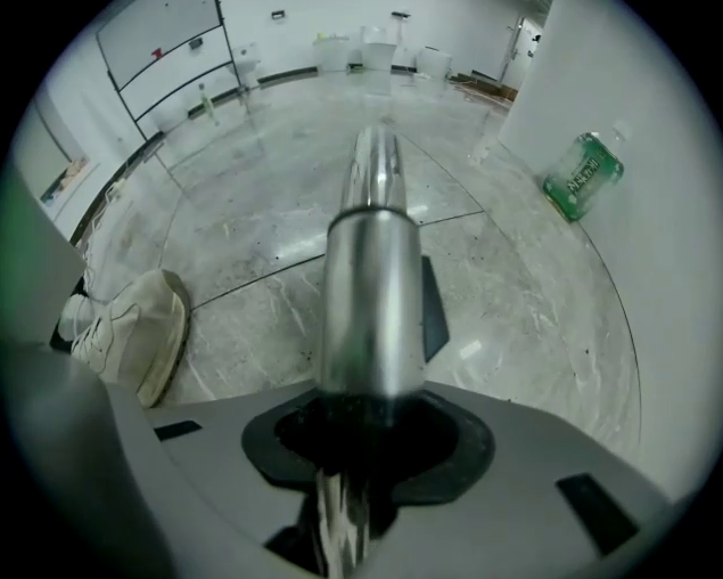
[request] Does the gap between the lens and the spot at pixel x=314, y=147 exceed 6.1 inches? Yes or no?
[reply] Yes.
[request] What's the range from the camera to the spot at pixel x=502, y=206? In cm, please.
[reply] 17.0
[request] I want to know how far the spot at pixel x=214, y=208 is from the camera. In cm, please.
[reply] 17.4
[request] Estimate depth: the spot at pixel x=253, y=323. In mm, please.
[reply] 122
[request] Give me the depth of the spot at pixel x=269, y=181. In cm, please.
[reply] 18.8
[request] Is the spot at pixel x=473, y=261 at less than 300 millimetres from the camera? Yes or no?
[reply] Yes.
